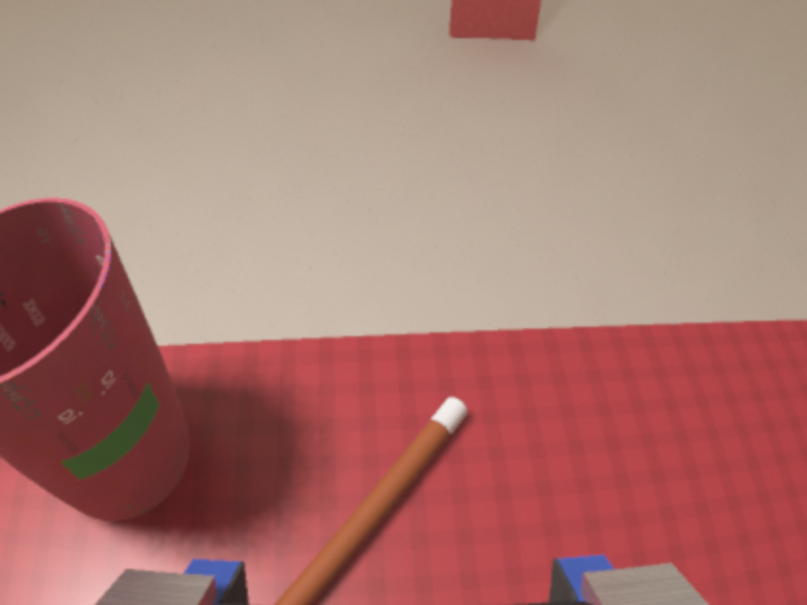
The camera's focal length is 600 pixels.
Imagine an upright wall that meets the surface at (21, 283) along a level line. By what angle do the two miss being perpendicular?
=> Roughly 89 degrees.
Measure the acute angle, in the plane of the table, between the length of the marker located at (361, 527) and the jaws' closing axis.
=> Roughly 53 degrees.
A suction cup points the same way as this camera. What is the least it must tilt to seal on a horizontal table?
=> Roughly 40 degrees.
